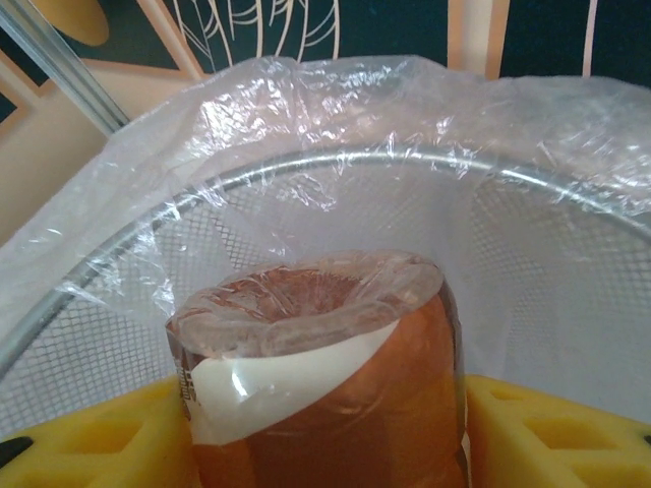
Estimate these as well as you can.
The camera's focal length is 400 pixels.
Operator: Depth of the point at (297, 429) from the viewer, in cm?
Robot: Approximately 6.1 cm.
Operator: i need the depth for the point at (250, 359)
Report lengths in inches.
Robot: Approximately 2.4 in.
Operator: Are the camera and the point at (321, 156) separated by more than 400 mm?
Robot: No.
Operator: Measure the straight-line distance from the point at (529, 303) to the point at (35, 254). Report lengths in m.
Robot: Approximately 0.183 m.
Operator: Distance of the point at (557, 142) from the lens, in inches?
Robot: Approximately 4.7 in.
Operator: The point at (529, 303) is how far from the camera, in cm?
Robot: Approximately 15.3 cm.
